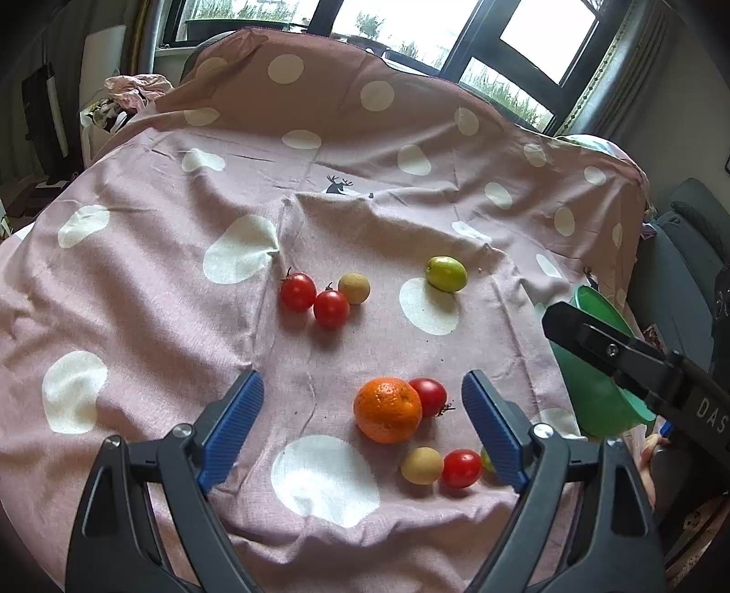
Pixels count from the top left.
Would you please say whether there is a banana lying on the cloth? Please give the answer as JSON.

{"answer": "no"}

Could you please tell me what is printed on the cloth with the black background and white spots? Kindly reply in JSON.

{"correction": "The cloth's background is pink, not black.", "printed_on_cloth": "white spots and a small dark deer"}

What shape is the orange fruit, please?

Round, slightly flattened

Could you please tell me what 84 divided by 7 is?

12

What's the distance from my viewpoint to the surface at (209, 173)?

10.1 in.

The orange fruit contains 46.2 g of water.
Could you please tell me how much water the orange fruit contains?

46.2 g

